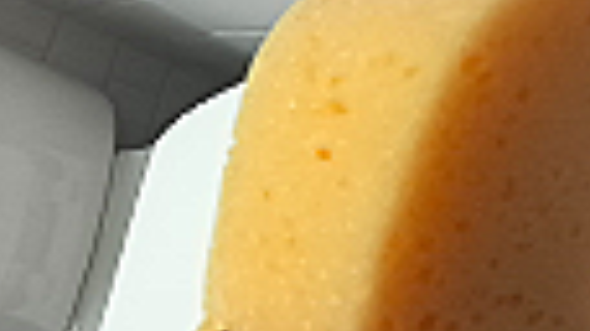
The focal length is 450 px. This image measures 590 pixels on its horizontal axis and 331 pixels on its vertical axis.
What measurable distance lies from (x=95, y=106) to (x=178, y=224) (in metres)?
0.238

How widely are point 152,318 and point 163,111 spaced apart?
0.408m

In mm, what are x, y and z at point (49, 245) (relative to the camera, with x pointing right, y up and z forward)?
(-231, -75, 430)

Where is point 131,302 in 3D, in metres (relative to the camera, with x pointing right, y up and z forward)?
(-0.116, -0.098, 0.327)

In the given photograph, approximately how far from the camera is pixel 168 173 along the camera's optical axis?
334 millimetres

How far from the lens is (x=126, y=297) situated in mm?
332

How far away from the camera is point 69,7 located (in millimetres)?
525

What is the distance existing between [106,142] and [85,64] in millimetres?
171

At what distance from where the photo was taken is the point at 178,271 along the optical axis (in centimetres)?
29.9

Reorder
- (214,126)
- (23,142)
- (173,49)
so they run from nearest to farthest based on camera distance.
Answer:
(214,126)
(23,142)
(173,49)

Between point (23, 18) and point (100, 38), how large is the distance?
0.089 metres

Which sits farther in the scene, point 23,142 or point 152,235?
point 23,142

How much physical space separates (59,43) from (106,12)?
10.5cm

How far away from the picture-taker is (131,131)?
2.110 ft

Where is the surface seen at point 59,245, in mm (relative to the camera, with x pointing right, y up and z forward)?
(-225, -76, 436)

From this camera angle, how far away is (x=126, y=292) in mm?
334

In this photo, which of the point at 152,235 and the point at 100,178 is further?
the point at 100,178

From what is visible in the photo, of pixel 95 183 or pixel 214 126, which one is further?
pixel 95 183

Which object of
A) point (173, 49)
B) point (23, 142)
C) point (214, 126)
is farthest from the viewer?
point (173, 49)

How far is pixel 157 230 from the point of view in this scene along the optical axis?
32.5 centimetres

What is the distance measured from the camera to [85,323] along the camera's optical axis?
0.450 meters

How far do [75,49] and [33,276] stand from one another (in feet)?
0.969

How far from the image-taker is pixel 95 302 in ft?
1.474
